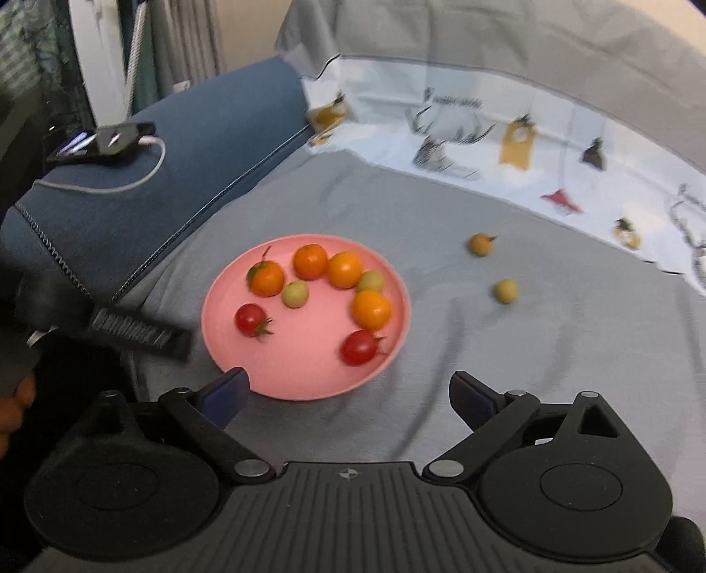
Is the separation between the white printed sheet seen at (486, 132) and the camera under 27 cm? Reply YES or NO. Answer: NO
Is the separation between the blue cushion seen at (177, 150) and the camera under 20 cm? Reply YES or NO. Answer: NO
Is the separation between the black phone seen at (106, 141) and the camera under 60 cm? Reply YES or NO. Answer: YES
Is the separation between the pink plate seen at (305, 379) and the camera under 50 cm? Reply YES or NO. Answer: YES
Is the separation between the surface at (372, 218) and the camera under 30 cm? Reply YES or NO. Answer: NO
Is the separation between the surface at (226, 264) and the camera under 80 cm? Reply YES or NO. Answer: YES
